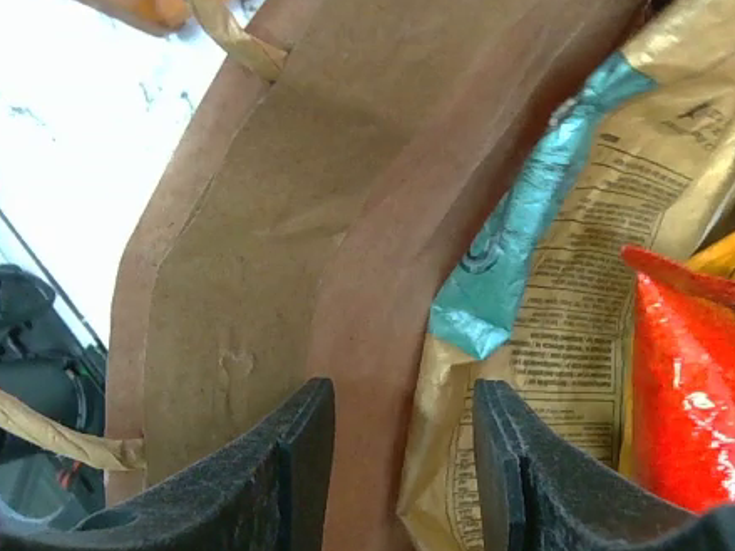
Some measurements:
How much distance separates the camera from pixel (693, 99)?
Answer: Around 15.3cm
Find the distance between pixel (69, 422) and the camera.
Answer: Around 43.1cm
Report the depth value at pixel (34, 225).
Answer: Around 47.1cm
Estimate how far pixel (236, 349) lies from pixel (107, 317) in the physical scene.
Answer: Around 34.9cm
Of pixel (518, 205) and pixel (236, 349), which has the smaller depth?
Answer: Pixel (236, 349)
Find the distance between pixel (596, 178) and the camera.
Answer: Around 17.5cm
